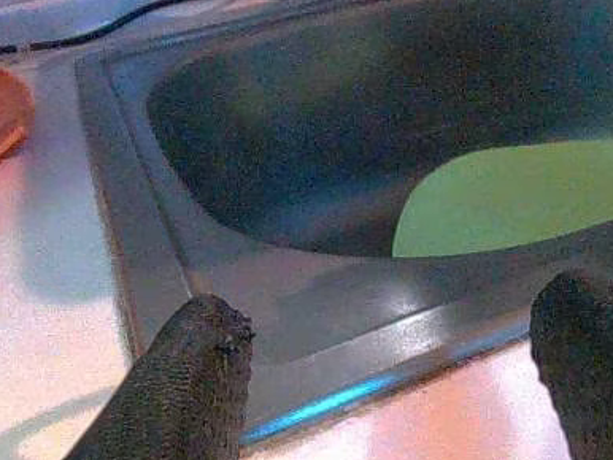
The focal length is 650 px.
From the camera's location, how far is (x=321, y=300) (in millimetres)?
197

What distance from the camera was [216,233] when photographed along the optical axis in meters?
0.243

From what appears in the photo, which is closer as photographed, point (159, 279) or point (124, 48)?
point (159, 279)

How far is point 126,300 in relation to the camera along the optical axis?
0.691 ft

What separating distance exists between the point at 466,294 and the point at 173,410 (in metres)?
0.132

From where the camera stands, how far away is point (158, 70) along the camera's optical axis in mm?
455

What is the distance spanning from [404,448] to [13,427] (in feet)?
0.347

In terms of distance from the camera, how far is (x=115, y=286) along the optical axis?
0.222m

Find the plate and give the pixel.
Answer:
(562, 191)

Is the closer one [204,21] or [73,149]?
[73,149]

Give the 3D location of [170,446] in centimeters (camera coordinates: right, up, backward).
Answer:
(-1.4, -2.3, -6.7)

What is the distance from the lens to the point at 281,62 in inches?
20.03

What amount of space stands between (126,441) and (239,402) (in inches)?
1.12

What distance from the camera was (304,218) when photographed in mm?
550

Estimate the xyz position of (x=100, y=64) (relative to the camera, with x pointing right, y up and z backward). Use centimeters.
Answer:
(-14.5, 11.6, -47.2)

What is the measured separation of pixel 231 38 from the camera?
19.50 inches

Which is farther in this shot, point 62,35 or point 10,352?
point 62,35

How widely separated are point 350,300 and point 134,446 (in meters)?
0.132
